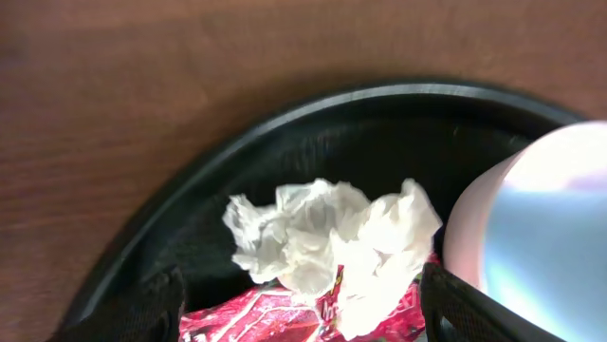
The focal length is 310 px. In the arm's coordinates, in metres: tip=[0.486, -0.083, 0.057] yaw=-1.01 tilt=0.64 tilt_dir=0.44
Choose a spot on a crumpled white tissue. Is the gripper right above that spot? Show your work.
Crumpled white tissue: pixel (322, 237)
Going straight down, the gripper lands at: (293, 262)
Offset right in the picture ≈ 0.013 m
Offset up in the picture ≈ 0.012 m
Picture right, in the arm's axes = (cos(yaw), sin(yaw)) = (cos(-1.01), sin(-1.01)) = (0.532, -0.847)
Picture up, in the arm's axes = (-sin(yaw), cos(yaw)) = (0.847, 0.532)
Move = offset right * picture right + offset up * picture up = 0.013 * (0.532, -0.847) + 0.012 * (0.847, 0.532) = (0.017, -0.005) m
New position = tip + move = (0.486, -0.083) + (0.017, -0.005) = (0.503, -0.088) m
Distance to move = sqrt(0.017^2 + (-0.005)^2) = 0.018 m
Lined up (within 0.02 m)? 0.018 < 0.02, so yes
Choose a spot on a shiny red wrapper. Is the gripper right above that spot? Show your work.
Shiny red wrapper: pixel (256, 318)
Going straight down, the gripper lands at: (293, 262)
Offset right in the picture ≈ -0.016 m
Offset up in the picture ≈ -0.026 m
Picture right, in the arm's axes = (cos(yaw), sin(yaw)) = (cos(-1.01), sin(-1.01)) = (0.532, -0.847)
Picture up, in the arm's axes = (-sin(yaw), cos(yaw)) = (0.847, 0.532)
Move = offset right * picture right + offset up * picture up = -0.016 * (0.532, -0.847) + (-0.026) * (0.847, 0.532) = (-0.031, 0.000) m
New position = tip + move = (0.486, -0.083) + (-0.031, 0.000) = (0.455, -0.083) m
Distance to move = sqrt((-0.031)^2 + 0.000^2) = 0.031 m
Lined up (within 0.02 m)? 0.031 >= 0.02, so no
